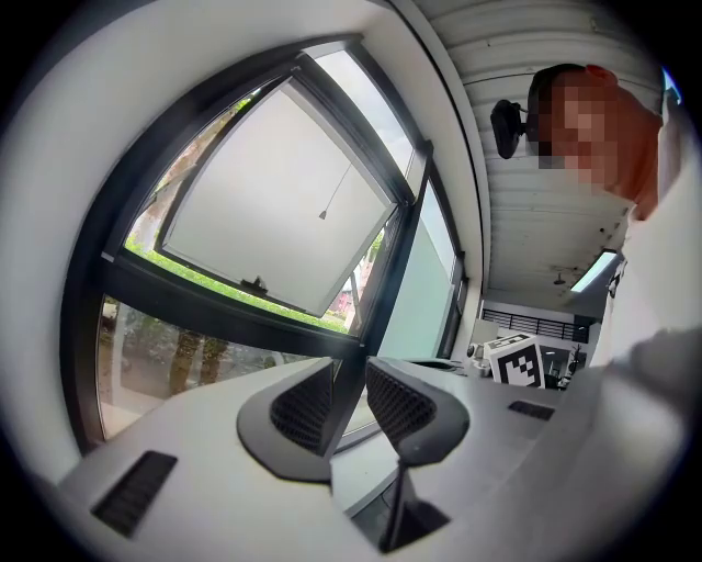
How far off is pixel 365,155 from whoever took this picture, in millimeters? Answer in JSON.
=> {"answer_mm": 634}
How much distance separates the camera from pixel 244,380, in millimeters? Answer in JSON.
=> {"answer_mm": 62}
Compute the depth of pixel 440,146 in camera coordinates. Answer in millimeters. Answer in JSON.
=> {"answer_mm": 1025}
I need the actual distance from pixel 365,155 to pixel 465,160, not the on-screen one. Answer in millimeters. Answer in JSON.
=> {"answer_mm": 1067}
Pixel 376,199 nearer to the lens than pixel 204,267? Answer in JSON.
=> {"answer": false}
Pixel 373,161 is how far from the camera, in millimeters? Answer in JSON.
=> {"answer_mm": 656}
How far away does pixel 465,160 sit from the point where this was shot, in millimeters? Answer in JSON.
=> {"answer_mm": 1030}
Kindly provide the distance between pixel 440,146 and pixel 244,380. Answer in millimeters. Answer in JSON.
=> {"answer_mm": 1673}
